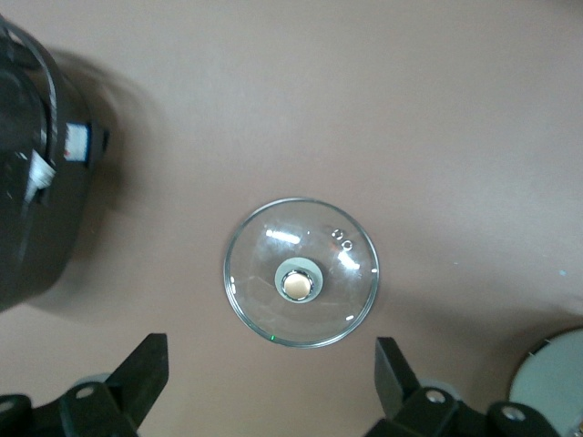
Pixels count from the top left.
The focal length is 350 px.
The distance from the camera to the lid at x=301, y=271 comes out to 50.8 cm.
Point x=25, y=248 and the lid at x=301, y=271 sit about 35.2 cm from each other.
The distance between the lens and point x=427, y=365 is 56.3 cm.
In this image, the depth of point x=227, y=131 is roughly 53.2 cm.
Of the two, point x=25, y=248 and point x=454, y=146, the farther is point x=454, y=146.
